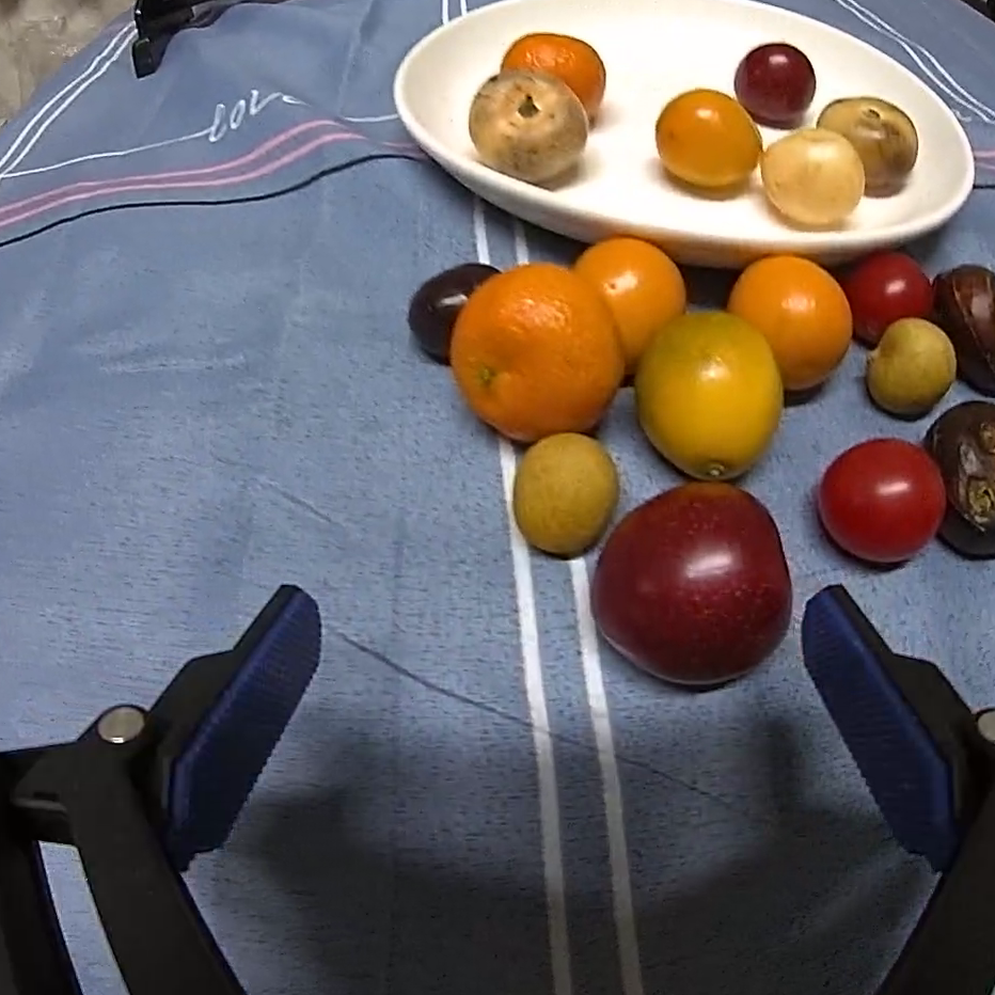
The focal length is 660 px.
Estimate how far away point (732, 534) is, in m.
0.119
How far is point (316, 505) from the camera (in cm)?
16.2
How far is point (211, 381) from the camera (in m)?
0.186
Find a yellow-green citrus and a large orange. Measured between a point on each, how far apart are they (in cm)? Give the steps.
Yellow-green citrus: at (708, 392), depth ~ 14.8 cm
Large orange: at (538, 351), depth ~ 15.0 cm
Offset in the image plane ~ 4.0 cm
Depth offset = 15.0 - 14.8 = 0.2 cm
Distance = sqrt(offset in the image plane**2 + depth offset**2) = sqrt(4.0**2 + 0.2**2) = 4.0 cm
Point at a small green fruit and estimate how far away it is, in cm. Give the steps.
Pixel: (564, 493)
Edge pixels: (556, 557), (575, 433)
Size in the image = sqrt((575 - 556)**2 + (557 - 433)**2) = 125 px
Actual size ~ 2.9 cm
Depth = focal length * actual size / size in the image = 660 * 2.9 / 125 = 15.3 cm
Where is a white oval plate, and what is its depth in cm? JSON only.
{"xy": [665, 19], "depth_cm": 32.8}
